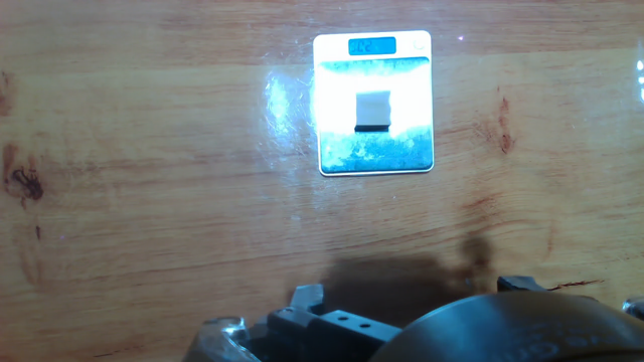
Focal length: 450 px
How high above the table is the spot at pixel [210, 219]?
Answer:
0 millimeters
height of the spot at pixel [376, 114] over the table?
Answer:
43 millimeters
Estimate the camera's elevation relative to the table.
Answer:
426 millimeters
